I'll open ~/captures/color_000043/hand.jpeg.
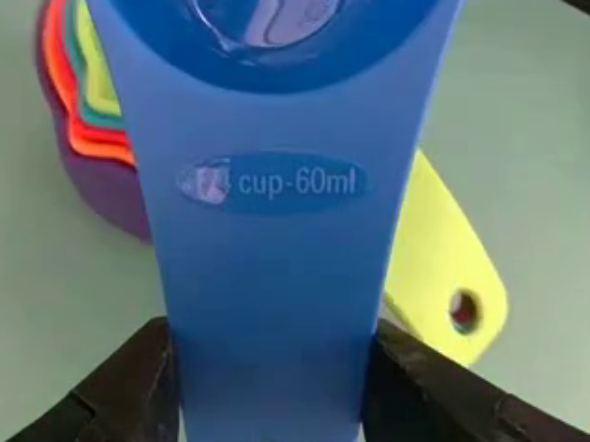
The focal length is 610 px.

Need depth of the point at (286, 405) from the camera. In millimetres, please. 101 millimetres
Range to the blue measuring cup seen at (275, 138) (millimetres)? 73 millimetres
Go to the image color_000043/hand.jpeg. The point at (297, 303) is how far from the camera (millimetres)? 88 millimetres
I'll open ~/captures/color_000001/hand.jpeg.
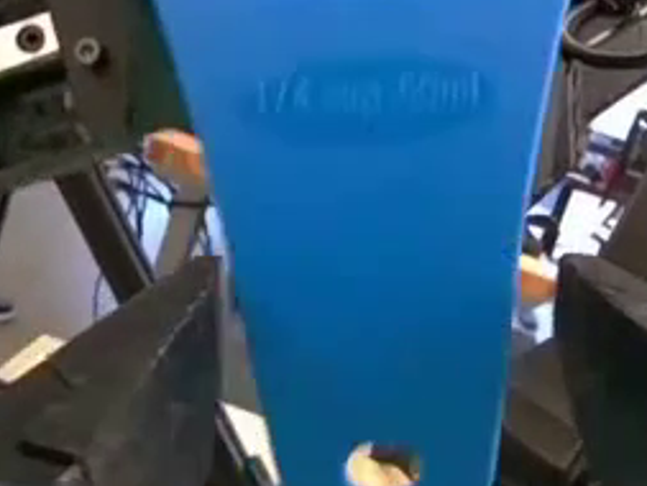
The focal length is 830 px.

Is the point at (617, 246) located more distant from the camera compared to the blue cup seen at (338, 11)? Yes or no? yes
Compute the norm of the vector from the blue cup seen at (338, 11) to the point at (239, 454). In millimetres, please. 451 millimetres
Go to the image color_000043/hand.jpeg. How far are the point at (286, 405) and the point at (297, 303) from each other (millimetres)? 23 millimetres
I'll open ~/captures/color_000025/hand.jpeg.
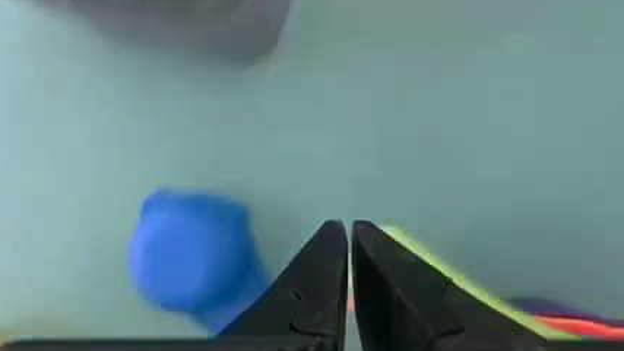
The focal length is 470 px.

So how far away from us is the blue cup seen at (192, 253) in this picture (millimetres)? 208 millimetres
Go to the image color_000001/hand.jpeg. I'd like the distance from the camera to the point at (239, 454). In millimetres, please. 496 millimetres
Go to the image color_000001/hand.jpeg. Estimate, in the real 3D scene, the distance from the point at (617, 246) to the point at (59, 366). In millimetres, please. 428 millimetres
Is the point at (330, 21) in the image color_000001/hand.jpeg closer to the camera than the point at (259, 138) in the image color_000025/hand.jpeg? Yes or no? yes
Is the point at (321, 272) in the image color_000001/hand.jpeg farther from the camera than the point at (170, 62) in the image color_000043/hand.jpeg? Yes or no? yes
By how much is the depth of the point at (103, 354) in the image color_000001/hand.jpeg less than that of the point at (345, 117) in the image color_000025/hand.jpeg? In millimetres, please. 166 millimetres
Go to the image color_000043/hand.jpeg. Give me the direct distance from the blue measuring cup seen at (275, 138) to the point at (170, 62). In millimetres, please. 15 millimetres
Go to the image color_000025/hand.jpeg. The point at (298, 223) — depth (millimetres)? 243 millimetres
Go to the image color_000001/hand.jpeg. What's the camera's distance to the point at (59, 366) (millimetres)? 75 millimetres
